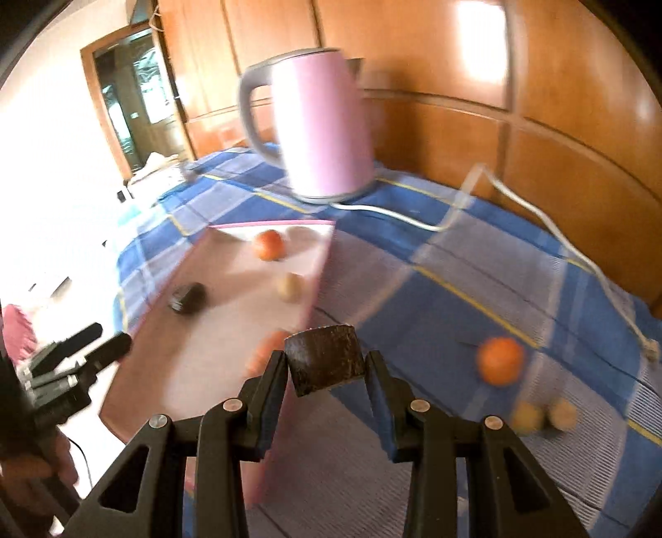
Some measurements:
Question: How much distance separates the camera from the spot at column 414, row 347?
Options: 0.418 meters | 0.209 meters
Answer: 0.209 meters

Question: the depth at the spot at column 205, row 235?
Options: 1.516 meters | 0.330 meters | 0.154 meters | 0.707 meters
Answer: 0.330 meters

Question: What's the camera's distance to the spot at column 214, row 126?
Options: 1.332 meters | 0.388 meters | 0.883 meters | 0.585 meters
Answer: 0.883 meters

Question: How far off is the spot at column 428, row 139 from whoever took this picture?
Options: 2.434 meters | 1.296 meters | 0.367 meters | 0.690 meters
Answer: 0.367 meters

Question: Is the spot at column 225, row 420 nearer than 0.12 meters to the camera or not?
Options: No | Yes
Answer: Yes

